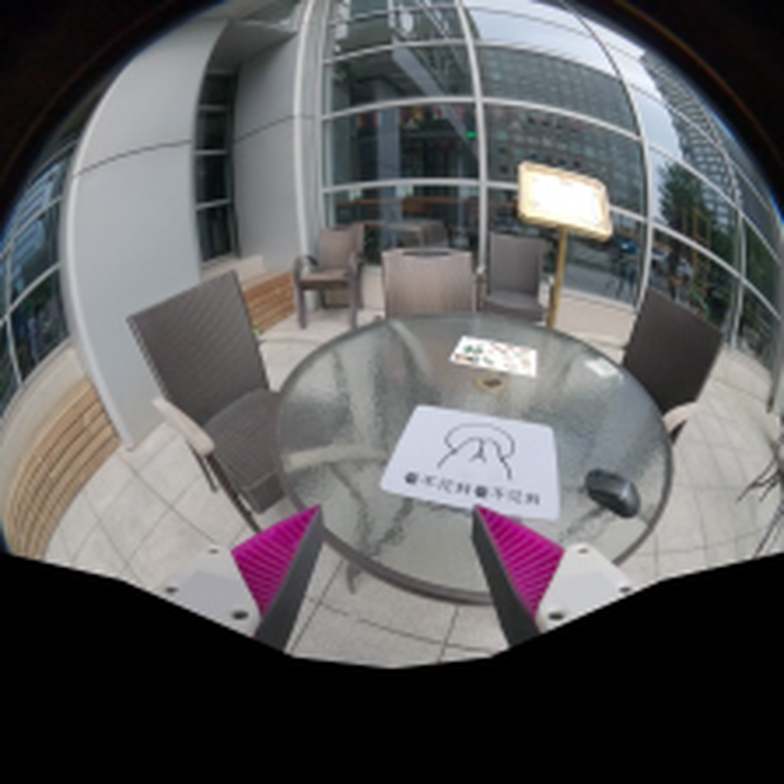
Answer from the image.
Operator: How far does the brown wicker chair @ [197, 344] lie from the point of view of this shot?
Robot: 104.8 cm
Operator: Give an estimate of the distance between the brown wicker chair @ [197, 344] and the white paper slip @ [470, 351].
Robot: 103.2 cm
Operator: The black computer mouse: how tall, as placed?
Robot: 4.4 cm
